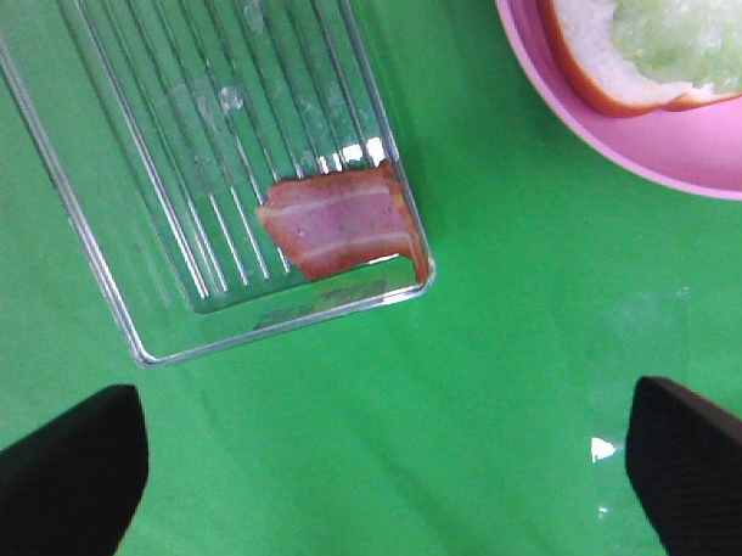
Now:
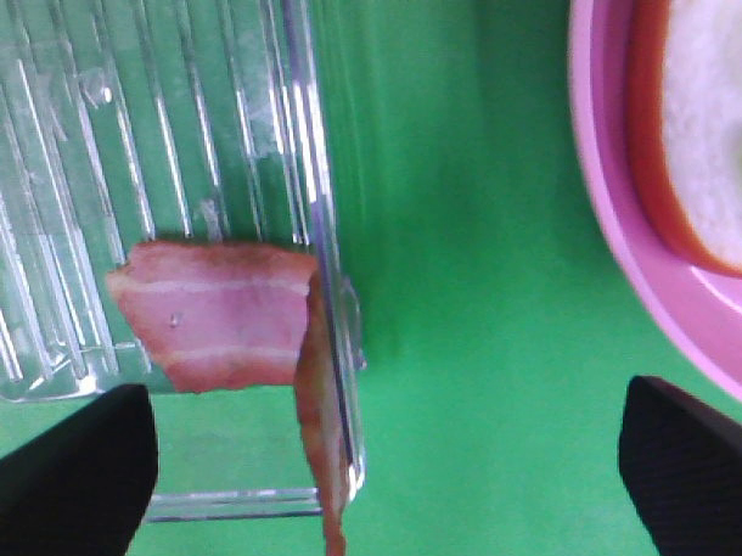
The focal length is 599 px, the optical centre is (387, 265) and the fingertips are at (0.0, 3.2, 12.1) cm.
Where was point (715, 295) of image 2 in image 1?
[634, 134]
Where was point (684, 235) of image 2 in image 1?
[596, 94]
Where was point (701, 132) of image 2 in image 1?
[585, 29]
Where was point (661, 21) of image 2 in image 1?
out of view
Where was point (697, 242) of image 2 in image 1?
[604, 95]
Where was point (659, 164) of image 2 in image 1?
[568, 55]
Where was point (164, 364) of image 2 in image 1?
[298, 263]
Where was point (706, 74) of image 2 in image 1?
out of view
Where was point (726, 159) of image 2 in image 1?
[605, 41]
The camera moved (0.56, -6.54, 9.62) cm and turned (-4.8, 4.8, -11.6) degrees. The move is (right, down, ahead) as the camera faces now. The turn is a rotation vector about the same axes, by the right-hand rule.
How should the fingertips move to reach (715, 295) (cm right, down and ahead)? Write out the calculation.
In image 1: (634, 134)
Lens distortion: small
With the camera's turn undone = (634, 134) rotated by (4.8, -4.8, 11.6) degrees = (607, 133)
Disparity in y = 133 - 295 = -162 px
Pixels from centre = 133 - 265 = -132 px
Depth = (focal length · move down - pixels from centre · move ahead) / disparity = (599 · (-6.54) - (-132) · 9.62) / (-162) = (-3917.46 - (-1269.84)) / (-162) = -2647.62 / (-162) = 16.3 cm
Right of the camera = (x - centre x) · depth / focal length = (715 - 387) · 16.3 / 599 = 8.9 cm
Down from the camera = (y - centre y) · depth / focal length = (295 - 265) · 16.3 / 599 = 0.8 cm
Offset = (right, down, depth) - fingertips = (8.9, 0.8, 16.3) - (0.0, 3.2, 12.1) = (8.9, -2.4, 4.2) cm
If I closed now, would that point be between the fingertips? no
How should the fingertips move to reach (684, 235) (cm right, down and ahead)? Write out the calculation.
In image 1: (596, 94)
Lens distortion: small
With the camera's turn undone = (596, 94) rotated by (4.8, -4.8, 11.6) degrees = (581, 85)
Disparity in y = 85 - 235 = -150 px
Pixels from centre = 85 - 265 = -180 px
Depth = (focal length · move down - pixels from centre · move ahead) / disparity = (599 · (-6.54) - (-180) · 9.62) / (-150) = (-3917.46 - (-1731.6)) / (-150) = -2185.86 / (-150) = 14.6 cm
Right of the camera = (x - centre x) · depth / focal length = (684 - 387) · 14.6 / 599 = 7.2 cm
Down from the camera = (y - centre y) · depth / focal length = (235 - 265) · 14.6 / 599 = -0.7 cm
Offset = (right, down, depth) - fingertips = (7.2, -0.7, 14.6) - (0.0, 3.2, 12.1) = (7.2, -3.9, 2.5) cm
If I closed now, would that point be between the fingertips? no
